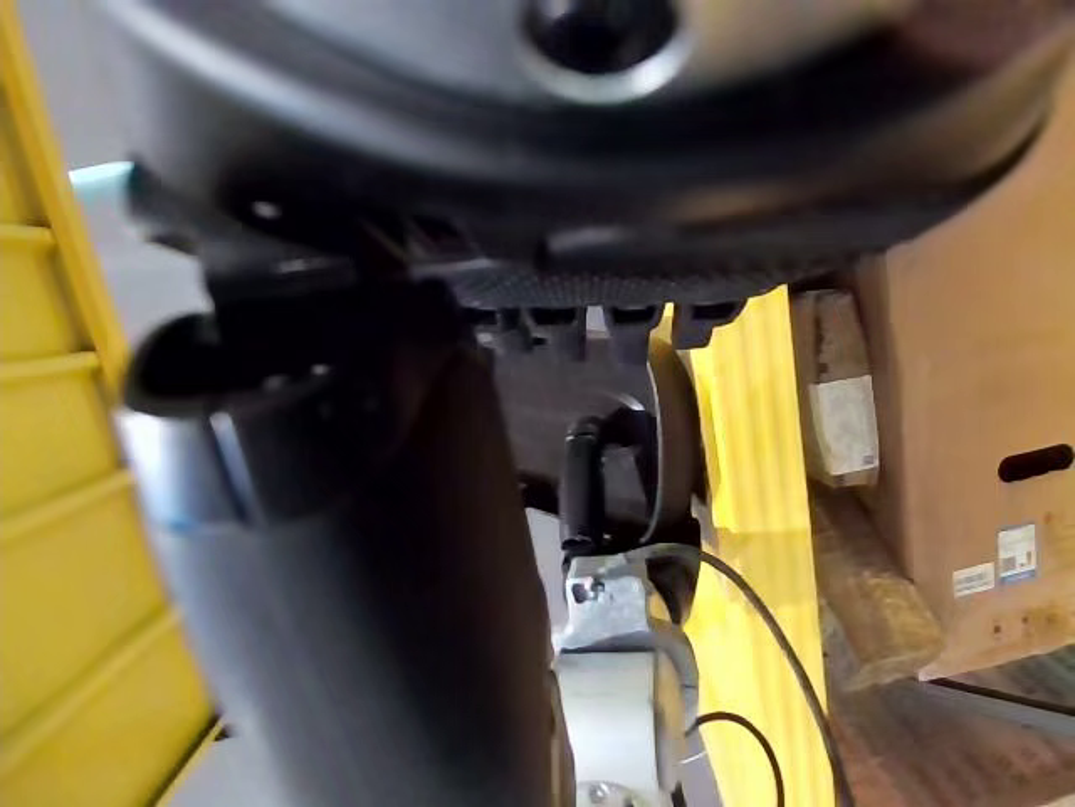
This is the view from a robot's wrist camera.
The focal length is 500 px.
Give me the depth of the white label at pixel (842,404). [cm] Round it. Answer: 45 centimetres
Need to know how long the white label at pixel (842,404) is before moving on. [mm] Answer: 89 millimetres
